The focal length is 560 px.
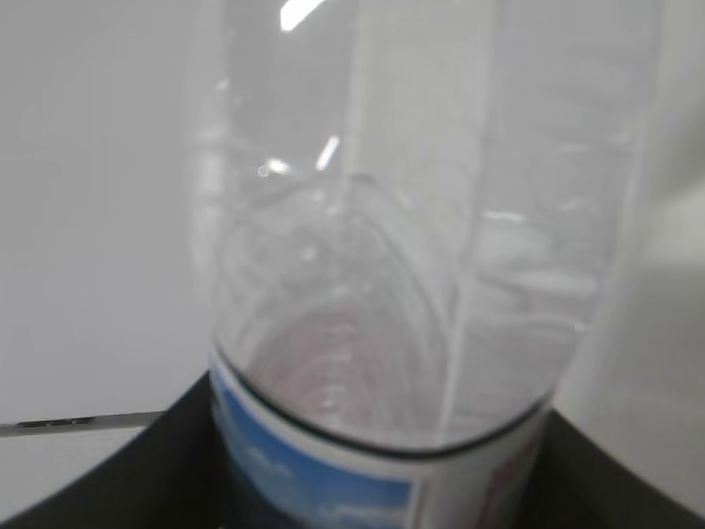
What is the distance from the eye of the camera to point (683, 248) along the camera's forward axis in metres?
0.171

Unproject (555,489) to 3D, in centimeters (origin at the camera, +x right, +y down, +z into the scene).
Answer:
(2.9, 3.2, 8.2)

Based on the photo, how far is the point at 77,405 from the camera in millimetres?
343

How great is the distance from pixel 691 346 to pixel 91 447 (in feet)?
1.057

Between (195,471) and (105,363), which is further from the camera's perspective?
(105,363)

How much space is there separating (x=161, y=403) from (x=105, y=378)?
1.42 inches

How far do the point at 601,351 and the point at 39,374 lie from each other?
303 mm

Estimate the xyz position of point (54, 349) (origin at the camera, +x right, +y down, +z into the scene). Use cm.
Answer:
(-17.2, 4.9, 33.1)

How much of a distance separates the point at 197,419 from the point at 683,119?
165 millimetres

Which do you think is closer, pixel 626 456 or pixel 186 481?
pixel 186 481

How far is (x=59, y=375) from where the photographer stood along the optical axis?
13.26 inches

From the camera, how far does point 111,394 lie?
0.344 metres

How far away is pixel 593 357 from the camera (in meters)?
0.218

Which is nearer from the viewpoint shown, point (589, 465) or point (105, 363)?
point (589, 465)

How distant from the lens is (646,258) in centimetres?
18.8

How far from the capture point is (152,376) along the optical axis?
343 mm

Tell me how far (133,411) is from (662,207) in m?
0.306

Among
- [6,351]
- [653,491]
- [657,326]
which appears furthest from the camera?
[6,351]

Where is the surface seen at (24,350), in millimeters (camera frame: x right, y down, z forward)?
(-188, 49, 329)

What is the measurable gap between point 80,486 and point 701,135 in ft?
0.586

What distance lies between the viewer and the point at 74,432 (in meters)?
0.345

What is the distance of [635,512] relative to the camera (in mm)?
72

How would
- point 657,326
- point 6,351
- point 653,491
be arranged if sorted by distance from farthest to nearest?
1. point 6,351
2. point 657,326
3. point 653,491
